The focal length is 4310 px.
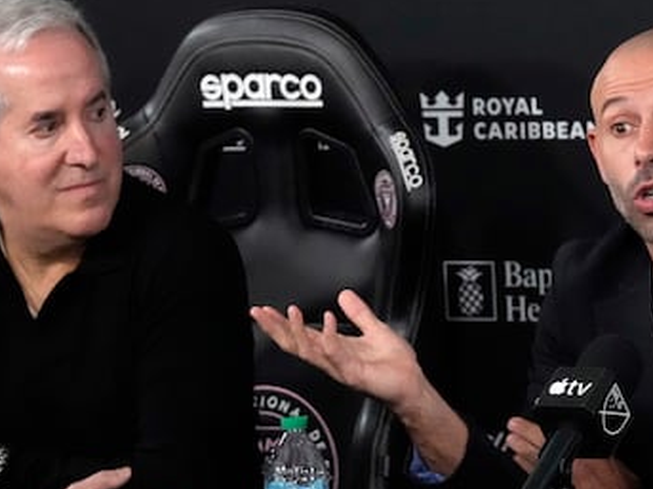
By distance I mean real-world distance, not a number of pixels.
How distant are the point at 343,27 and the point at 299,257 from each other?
40 cm

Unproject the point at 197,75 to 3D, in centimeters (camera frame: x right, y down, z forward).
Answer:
(-22, -28, 721)

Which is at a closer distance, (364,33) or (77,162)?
(77,162)

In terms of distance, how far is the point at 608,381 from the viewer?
15.7 ft

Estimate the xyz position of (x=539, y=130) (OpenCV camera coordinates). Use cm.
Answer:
(39, -21, 782)

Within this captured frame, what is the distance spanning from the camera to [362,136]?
7.06 metres

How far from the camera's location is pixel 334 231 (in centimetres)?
721

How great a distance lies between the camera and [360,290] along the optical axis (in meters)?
7.15

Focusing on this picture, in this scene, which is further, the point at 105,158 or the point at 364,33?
the point at 364,33

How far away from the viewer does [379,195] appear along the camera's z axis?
711 cm

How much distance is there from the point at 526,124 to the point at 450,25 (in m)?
0.24

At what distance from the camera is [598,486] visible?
601 cm

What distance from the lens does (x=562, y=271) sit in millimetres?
6440

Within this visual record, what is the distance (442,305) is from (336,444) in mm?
650

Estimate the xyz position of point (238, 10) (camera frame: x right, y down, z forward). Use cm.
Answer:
(-15, -41, 750)

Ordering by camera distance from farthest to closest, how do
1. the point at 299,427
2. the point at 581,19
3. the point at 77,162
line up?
the point at 581,19
the point at 77,162
the point at 299,427

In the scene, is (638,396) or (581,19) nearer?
(638,396)

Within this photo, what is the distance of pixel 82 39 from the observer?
6.53m

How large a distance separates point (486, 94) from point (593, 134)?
158cm

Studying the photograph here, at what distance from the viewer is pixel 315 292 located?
23.6 feet

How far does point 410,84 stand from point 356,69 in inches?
38.0

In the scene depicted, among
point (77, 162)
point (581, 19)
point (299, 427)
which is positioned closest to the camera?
point (299, 427)

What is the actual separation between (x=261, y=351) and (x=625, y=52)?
1327 millimetres
